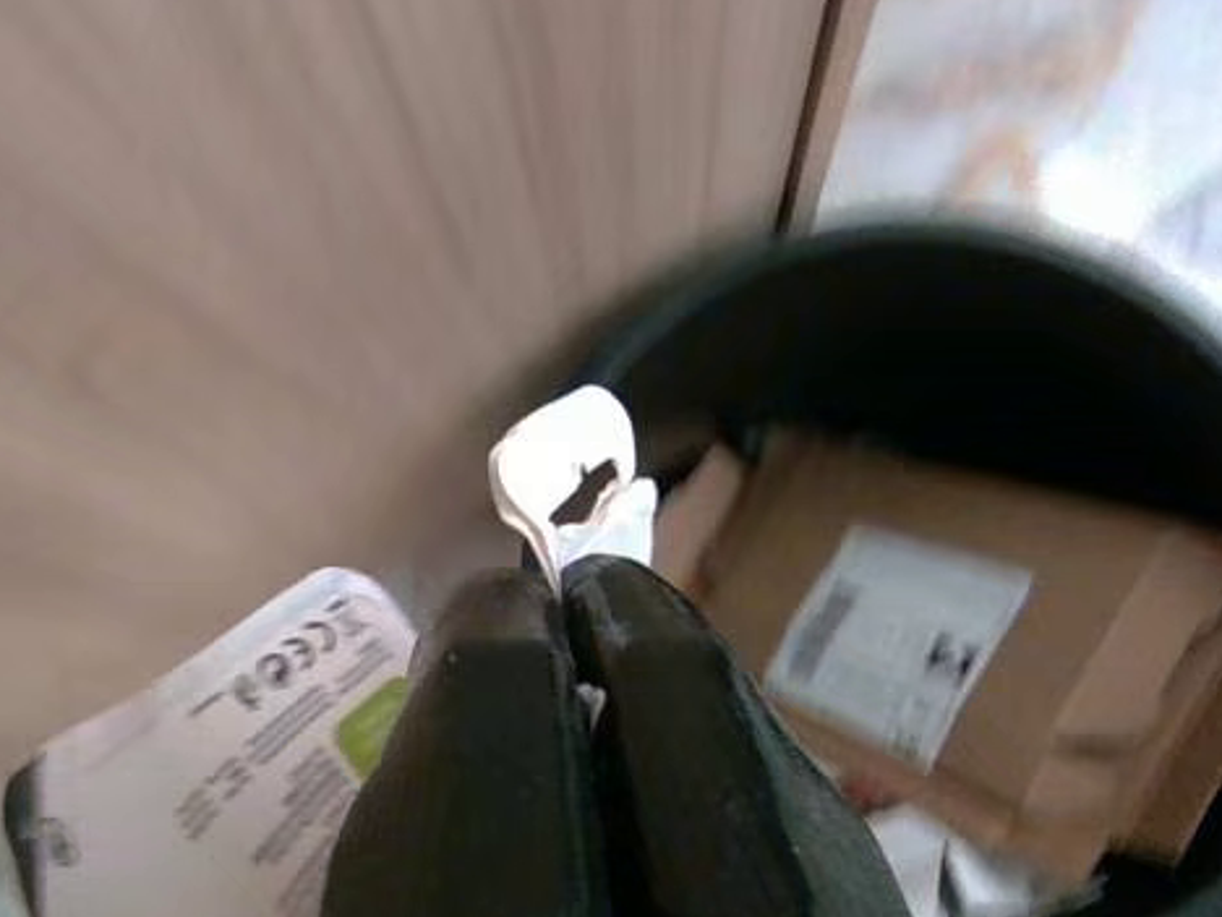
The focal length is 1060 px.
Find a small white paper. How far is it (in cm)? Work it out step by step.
Position in the image: (891, 641)
Endpoints: (848, 729), (940, 548)
Size in the image = sqrt((940 - 848)^2 + (729 - 548)^2) = 203 px
Actual size ≈ 8.8 cm
Depth = focal length * actual size / size in the image = 1060 * 8.8 / 203 = 46.0 cm
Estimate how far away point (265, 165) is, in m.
0.275
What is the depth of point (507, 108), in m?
0.315
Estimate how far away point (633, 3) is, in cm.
30.6
